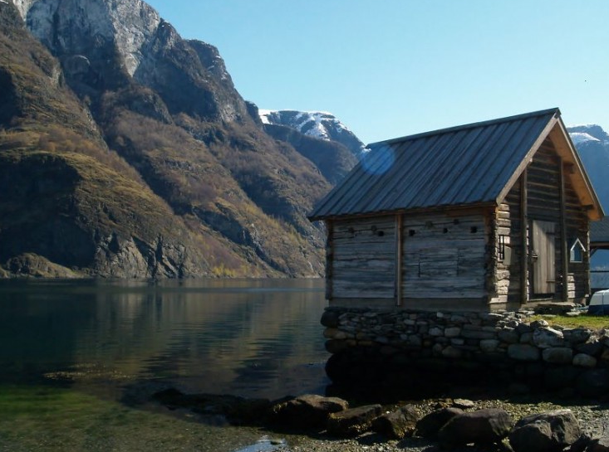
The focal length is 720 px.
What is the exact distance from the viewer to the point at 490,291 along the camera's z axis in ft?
77.4

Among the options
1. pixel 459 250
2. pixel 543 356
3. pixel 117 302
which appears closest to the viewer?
pixel 543 356

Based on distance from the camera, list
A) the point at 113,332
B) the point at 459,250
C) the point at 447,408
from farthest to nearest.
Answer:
the point at 113,332 > the point at 459,250 > the point at 447,408

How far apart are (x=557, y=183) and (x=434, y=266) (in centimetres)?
650

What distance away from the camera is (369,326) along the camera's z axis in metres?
26.5

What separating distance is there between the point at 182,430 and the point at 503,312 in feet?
37.1

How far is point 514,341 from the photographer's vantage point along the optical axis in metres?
21.8

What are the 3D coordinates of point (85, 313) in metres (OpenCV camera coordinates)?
(-17.94, 7.14, 58.86)

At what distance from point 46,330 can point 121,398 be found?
78.9 ft

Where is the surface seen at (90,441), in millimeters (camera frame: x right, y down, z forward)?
(-5300, 5362, 17872)

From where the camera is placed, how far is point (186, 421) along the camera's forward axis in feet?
65.6

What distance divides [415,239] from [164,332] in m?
23.5

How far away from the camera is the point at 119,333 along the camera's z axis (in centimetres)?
4357

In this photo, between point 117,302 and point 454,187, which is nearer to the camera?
point 454,187

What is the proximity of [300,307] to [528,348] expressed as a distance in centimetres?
5167

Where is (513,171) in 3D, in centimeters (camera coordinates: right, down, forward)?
(700, -183, 2402)

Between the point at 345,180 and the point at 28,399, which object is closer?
the point at 28,399

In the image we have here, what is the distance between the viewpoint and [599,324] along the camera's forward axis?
856 inches

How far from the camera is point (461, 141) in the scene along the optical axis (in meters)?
27.9

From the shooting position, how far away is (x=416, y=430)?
672 inches

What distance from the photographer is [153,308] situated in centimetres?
6654

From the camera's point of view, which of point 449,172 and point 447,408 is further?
point 449,172

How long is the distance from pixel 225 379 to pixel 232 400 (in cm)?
490
